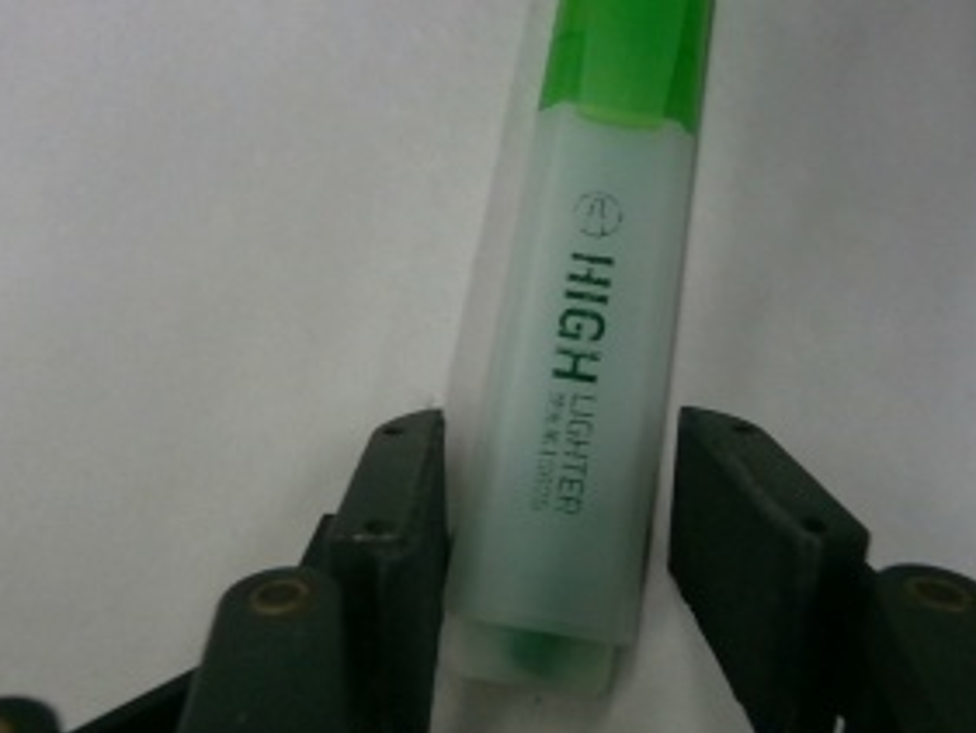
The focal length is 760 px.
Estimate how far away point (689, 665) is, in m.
0.109
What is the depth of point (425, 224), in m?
0.123
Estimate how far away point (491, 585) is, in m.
0.096
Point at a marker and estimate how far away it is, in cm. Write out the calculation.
Pixel: (557, 495)
Opposite edges: (498, 327), (667, 350)
Span in the image = √((667 − 498)² + (350 − 327)²) = 171 px
True span ≈ 2.4 cm
Distance = focal length × true span / span in the image = 760 × 2.4 / 171 = 10.7 cm
